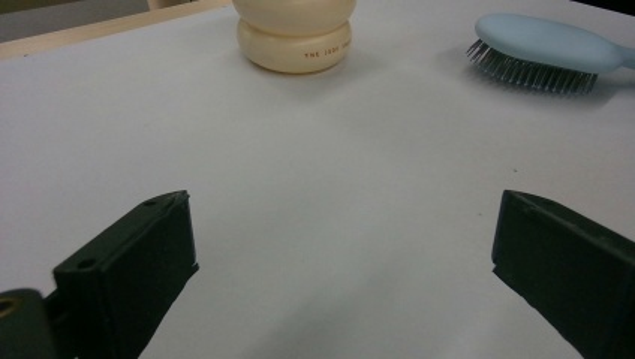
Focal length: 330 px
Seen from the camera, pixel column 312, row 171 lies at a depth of 8.0 inches.
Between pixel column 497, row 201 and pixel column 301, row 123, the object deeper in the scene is pixel column 301, row 123.
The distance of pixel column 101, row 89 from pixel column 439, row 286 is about 11.0 inches.
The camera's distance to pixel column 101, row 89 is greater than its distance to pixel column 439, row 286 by 3.9 inches.
